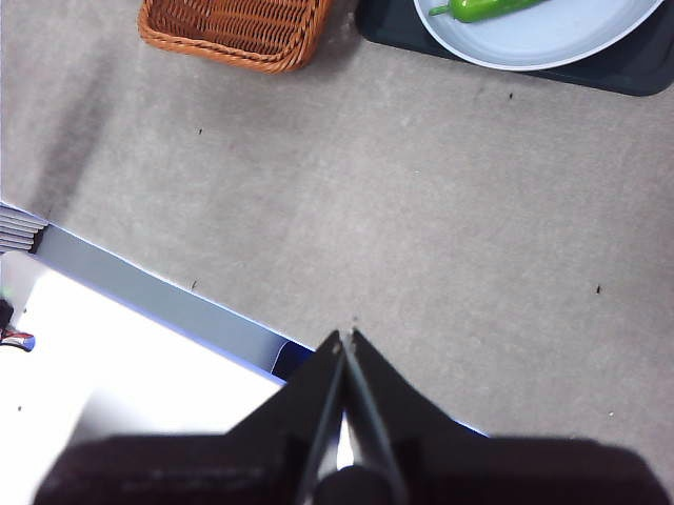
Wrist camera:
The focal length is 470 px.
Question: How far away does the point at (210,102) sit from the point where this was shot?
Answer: Looks like 19.2 inches.

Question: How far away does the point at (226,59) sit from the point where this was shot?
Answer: Looks like 16.7 inches.

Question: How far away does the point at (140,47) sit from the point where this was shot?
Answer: Looks like 21.0 inches.

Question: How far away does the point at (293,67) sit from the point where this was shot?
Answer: Looks like 15.9 inches.

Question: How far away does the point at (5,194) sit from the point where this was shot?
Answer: Looks like 22.5 inches.

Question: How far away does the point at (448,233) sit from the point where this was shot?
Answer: Looks like 15.1 inches.

